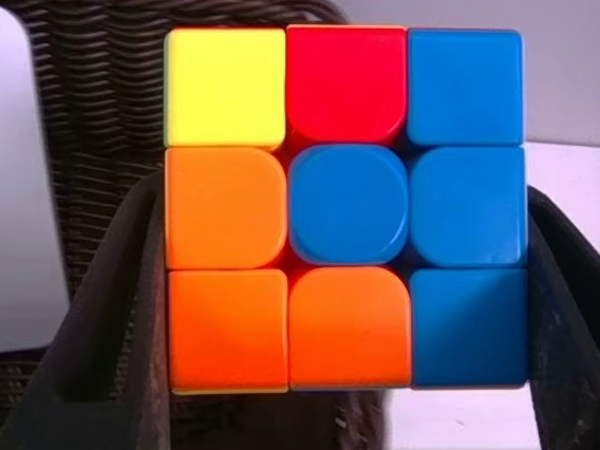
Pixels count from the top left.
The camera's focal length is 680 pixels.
Please check if the colour cube @ (349, 203)'s width goes beyond 100 mm. (Y/N)
=> N.
